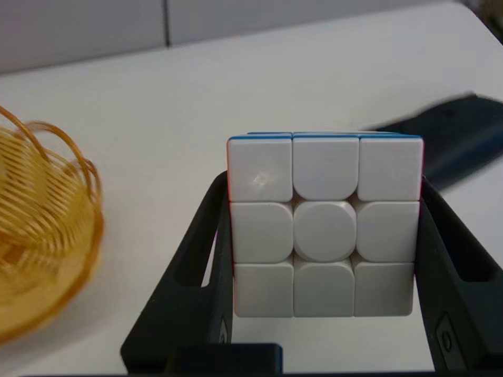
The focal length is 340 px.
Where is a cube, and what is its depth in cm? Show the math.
Position in the image: (324, 279)
Edge pixels: (294, 286), (354, 286)
Apparent span = 354 - 294 = 60 px
True span ≈ 2.0 cm
Depth = focal length × true span / apparent span = 340 × 2.0 / 60 = 11.3 cm
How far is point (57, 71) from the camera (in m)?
0.251
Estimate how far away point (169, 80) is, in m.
0.276
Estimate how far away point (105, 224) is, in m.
0.213
